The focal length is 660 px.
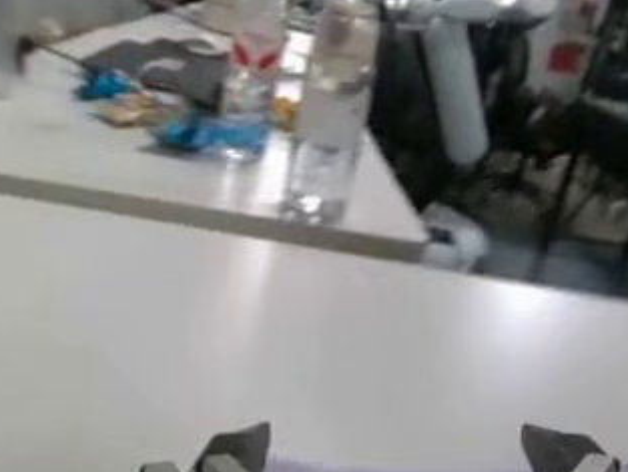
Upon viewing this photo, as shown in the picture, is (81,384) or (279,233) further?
(279,233)

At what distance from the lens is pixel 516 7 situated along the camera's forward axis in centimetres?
183.3

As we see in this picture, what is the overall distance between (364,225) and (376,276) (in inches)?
4.20

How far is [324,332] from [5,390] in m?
0.201

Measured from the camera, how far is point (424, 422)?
14.92 inches

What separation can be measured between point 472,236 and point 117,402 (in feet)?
7.115

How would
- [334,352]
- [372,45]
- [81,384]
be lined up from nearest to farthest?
[81,384], [334,352], [372,45]

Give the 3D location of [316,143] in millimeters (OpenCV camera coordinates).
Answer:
(4, -88, 646)

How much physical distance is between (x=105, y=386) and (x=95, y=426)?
34mm

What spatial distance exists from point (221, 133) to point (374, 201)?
21.2 centimetres

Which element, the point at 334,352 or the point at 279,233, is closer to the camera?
the point at 334,352

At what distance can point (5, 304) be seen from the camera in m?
0.418

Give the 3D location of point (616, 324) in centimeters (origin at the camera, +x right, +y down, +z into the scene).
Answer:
(26.6, 7.7, 55.6)

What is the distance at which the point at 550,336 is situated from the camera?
0.513 meters

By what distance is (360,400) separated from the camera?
15.36 inches

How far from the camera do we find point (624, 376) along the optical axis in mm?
472

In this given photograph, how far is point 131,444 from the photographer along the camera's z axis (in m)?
0.323

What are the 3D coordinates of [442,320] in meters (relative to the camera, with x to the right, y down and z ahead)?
(0.101, 0.066, 0.504)

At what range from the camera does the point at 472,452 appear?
1.180 feet

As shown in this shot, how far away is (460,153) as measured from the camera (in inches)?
86.02

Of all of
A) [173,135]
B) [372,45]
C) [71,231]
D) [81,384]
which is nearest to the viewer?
[81,384]

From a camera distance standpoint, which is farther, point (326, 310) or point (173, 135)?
point (173, 135)

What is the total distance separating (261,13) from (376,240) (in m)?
0.299
